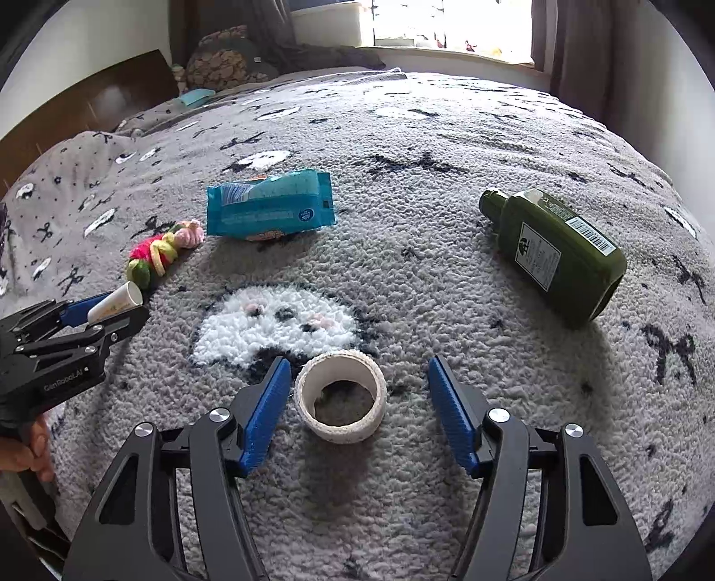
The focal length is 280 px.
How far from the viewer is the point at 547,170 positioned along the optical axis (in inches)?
9.12

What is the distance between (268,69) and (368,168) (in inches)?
57.03

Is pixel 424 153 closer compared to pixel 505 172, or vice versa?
pixel 505 172

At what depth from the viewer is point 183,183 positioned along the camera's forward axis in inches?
11.76

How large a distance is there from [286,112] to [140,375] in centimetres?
52.2

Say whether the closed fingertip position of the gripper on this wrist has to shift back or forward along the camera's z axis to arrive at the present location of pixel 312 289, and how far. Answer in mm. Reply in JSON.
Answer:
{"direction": "forward", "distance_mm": 25}

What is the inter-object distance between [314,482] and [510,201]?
17.4cm

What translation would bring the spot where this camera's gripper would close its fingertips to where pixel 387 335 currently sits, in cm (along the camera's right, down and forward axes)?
(1.4, -1.6, 0.4)

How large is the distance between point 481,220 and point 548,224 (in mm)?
69

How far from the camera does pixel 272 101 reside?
55.8 centimetres

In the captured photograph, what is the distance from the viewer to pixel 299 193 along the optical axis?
0.17 meters

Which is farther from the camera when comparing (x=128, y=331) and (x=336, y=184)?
(x=336, y=184)

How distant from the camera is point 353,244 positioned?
17.4 centimetres

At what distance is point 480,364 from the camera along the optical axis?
117mm

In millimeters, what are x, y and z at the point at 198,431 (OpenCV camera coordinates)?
(-45, 39, 62)

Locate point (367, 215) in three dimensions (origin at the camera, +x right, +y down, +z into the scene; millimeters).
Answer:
(8, -57, 194)

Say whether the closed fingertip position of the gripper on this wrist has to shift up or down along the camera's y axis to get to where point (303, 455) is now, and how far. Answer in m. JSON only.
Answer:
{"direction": "down", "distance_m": 0.031}

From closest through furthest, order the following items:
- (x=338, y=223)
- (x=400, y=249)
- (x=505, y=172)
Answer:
(x=400, y=249), (x=338, y=223), (x=505, y=172)

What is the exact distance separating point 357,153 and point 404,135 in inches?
2.94

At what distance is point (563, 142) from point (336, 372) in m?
0.47

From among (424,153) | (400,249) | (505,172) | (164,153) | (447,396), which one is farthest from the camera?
(164,153)

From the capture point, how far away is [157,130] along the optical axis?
2.240ft

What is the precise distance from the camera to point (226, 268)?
6.87 inches

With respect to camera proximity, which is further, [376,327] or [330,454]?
[376,327]

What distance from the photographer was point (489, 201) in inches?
6.34

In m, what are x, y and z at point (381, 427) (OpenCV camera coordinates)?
(0.011, 0.055, 0.105)

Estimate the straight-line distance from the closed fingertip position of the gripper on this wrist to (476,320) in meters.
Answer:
0.07
